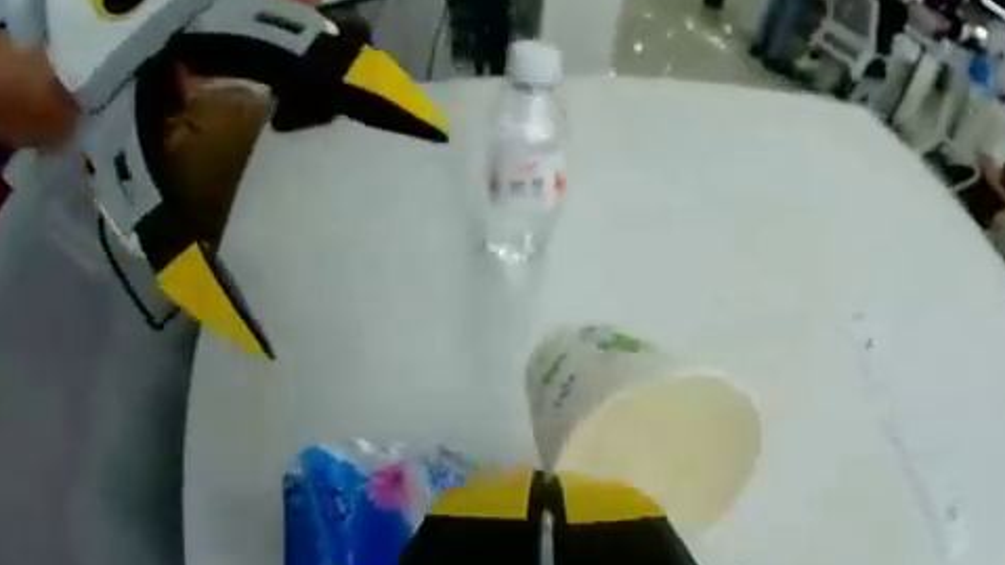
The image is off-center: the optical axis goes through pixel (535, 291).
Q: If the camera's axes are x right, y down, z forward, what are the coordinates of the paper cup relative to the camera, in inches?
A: (1.1, 1.5, 4.5)
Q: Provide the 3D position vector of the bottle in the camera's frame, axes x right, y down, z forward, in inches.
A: (-0.4, -3.7, 11.1)
